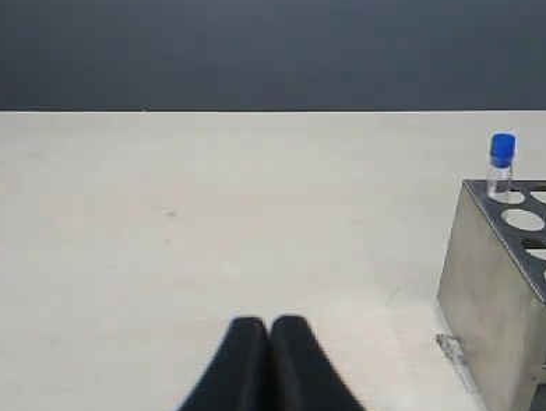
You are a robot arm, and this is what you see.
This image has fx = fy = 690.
The z-distance from the camera to point (150, 83) is 97cm.
The camera's distance to point (369, 95) comes out to 100cm.
Measured from the camera, the closer of point (428, 354) and point (187, 55) is point (428, 354).
Between point (467, 106) and point (331, 157), the nearer to the camera turns out to be point (331, 157).
Point (67, 104) lies at roughly 98cm from the camera.
